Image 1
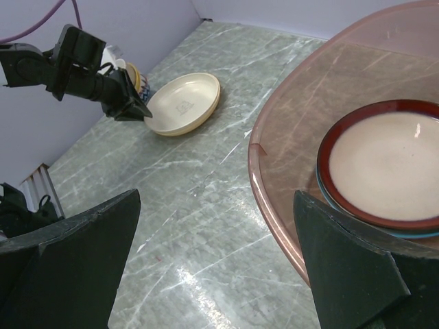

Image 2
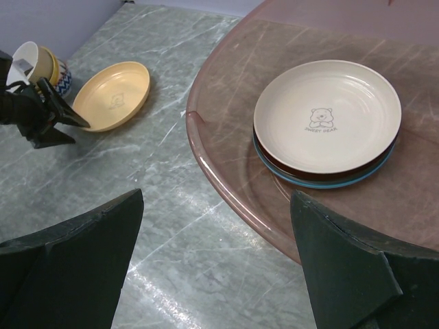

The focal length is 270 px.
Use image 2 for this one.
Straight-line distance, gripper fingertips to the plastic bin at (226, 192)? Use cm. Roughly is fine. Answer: 10 centimeters
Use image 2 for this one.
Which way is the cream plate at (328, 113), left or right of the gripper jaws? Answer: right
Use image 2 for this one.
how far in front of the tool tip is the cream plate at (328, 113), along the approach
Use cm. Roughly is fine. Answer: 23 centimeters
